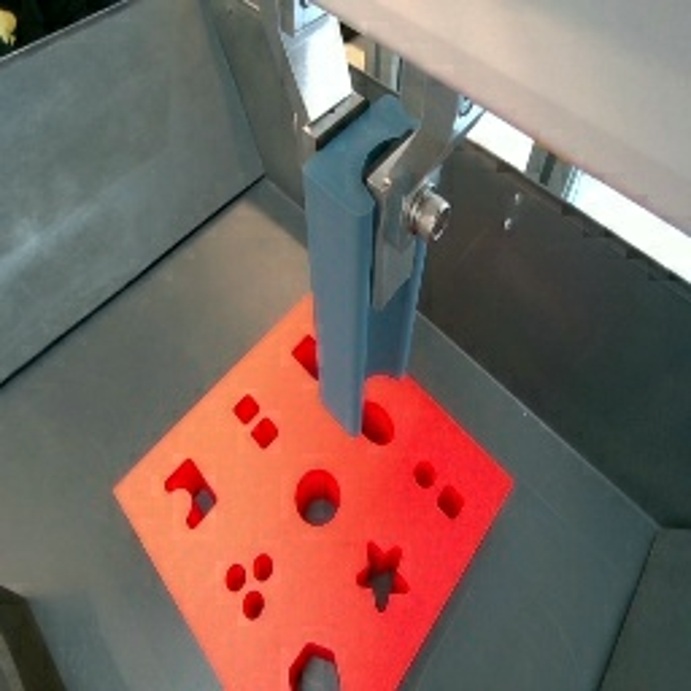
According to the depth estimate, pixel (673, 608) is thirty-one centimetres from the camera.
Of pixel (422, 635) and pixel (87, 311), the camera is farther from pixel (87, 311).
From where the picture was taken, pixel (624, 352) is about thirty-two centimetres away.
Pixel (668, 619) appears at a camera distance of thirty-one centimetres.
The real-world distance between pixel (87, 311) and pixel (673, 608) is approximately fifty-eight centimetres.
